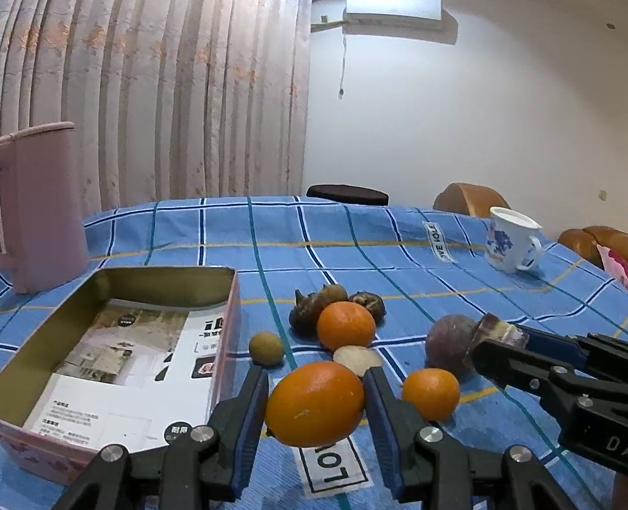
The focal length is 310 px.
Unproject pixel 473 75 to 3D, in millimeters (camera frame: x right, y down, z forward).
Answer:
(1336, -1596, 2068)

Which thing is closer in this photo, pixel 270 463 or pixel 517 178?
pixel 270 463

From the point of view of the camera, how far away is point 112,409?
153 mm

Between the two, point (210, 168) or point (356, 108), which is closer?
point (210, 168)

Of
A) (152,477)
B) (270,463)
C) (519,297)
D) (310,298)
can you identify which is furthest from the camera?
(519,297)

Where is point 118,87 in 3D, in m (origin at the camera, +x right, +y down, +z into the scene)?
(-0.740, -0.678, 0.888)

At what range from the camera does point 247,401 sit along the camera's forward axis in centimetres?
9.1

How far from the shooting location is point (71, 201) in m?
0.317

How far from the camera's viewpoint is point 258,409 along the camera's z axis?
9.5cm

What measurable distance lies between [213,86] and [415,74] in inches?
68.98

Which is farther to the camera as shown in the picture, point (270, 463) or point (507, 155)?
point (507, 155)

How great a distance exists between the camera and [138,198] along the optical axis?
3.813 feet

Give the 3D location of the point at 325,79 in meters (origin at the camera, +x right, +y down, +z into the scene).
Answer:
(0.104, -1.583, 2.442)

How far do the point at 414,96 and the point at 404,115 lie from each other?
203 millimetres

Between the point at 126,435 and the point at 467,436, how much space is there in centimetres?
21.8

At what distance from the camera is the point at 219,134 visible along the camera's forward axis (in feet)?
5.050

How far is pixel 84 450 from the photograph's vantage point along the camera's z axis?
3.31 inches

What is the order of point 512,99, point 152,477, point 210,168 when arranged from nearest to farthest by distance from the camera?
1. point 152,477
2. point 210,168
3. point 512,99

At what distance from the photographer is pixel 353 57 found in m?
2.326

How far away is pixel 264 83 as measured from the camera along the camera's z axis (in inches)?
74.39

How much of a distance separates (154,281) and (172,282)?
1.8 cm

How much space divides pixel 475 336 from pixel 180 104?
1521 mm

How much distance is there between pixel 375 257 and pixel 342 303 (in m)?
0.220
